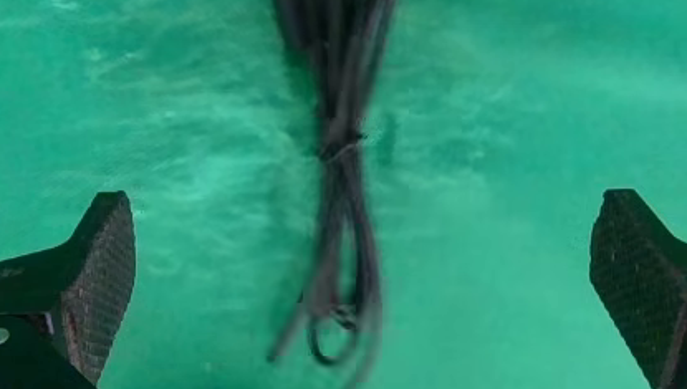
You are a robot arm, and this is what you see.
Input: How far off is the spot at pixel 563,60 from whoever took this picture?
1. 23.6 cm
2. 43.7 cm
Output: 1.
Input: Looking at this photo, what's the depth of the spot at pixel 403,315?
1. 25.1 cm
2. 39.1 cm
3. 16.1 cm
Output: 1.
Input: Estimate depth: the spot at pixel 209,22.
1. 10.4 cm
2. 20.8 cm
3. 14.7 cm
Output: 2.
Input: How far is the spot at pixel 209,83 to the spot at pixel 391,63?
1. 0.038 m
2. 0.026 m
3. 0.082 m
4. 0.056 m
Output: 4.
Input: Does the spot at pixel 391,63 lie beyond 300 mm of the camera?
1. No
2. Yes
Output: 1.
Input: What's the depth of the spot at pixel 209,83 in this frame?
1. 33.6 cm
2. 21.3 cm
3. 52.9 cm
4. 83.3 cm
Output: 2.
